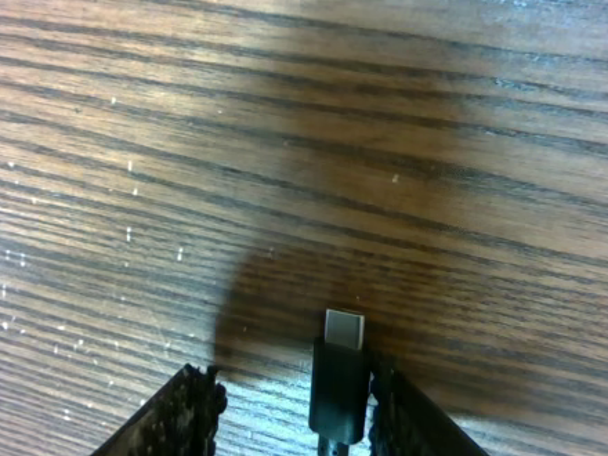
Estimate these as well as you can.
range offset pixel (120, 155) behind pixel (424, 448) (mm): 31
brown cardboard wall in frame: False.
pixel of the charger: (340, 384)
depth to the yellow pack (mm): No yellow pack in this image.
